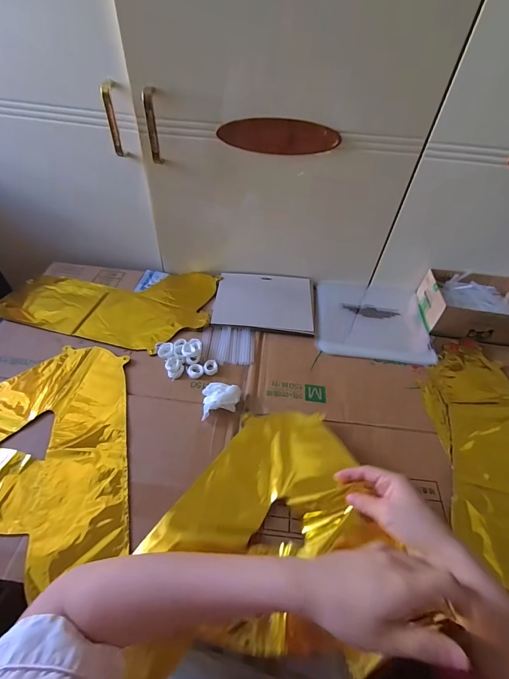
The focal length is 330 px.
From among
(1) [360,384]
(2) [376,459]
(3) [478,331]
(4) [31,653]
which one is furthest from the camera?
(3) [478,331]

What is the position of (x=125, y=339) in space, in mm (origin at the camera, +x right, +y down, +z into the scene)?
(-235, 2, 588)

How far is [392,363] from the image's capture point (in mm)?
591

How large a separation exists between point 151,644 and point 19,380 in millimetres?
412

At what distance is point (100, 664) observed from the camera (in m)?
0.222

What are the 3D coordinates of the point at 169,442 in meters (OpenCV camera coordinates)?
(-0.123, 0.150, 0.460)

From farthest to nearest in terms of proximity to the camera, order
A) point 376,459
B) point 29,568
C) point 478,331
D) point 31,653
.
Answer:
point 478,331 > point 376,459 > point 29,568 > point 31,653

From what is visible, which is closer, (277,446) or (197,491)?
(197,491)

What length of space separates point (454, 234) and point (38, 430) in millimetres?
798

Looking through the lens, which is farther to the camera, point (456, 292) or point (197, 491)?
point (456, 292)

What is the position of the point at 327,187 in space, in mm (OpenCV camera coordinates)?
(143, -299, 669)

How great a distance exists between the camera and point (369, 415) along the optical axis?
1.664 ft

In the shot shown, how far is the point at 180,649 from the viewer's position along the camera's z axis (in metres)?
0.319

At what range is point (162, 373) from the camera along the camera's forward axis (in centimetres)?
53.9

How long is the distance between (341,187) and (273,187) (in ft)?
0.435

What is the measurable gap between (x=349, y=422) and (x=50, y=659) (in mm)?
416

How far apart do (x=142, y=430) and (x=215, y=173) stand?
489mm

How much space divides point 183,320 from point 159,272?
0.175 m

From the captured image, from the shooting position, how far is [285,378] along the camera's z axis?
1.813 feet

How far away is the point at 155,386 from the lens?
0.519m

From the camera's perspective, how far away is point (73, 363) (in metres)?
0.538

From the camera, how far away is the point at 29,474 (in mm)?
414

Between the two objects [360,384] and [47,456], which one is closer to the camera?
[47,456]
